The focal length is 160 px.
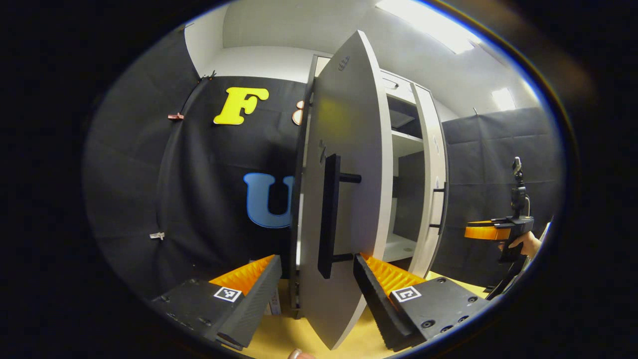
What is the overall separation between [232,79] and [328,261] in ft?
3.74

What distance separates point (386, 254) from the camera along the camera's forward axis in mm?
465

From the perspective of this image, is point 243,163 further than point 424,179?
Yes

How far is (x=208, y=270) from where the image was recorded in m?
0.60

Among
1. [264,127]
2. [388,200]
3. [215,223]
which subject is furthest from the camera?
[264,127]

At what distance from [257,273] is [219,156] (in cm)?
76.1

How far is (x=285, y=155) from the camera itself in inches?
31.11

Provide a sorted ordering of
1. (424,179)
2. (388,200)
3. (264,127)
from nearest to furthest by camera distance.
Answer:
(388,200) → (424,179) → (264,127)

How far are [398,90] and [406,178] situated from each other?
45.5cm

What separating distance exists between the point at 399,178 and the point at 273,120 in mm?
751

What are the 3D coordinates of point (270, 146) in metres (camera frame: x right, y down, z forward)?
(-0.246, -0.202, 0.766)

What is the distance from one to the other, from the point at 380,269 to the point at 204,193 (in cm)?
81.5

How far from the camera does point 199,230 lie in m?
0.61

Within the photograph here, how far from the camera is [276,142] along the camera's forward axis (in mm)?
777

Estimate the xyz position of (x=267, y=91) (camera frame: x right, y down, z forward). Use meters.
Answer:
(-0.305, -0.602, 0.774)

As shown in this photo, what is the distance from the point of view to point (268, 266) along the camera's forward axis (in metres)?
0.12

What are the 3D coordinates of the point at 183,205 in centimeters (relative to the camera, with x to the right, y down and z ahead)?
(-69.3, 13.8, 59.1)

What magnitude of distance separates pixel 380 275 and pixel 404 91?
26.17 inches

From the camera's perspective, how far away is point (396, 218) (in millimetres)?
733

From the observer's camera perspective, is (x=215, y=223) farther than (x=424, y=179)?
Yes

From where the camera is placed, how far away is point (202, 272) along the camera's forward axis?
58.1 centimetres

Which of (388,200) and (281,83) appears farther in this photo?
(281,83)

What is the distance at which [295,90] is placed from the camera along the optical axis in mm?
836
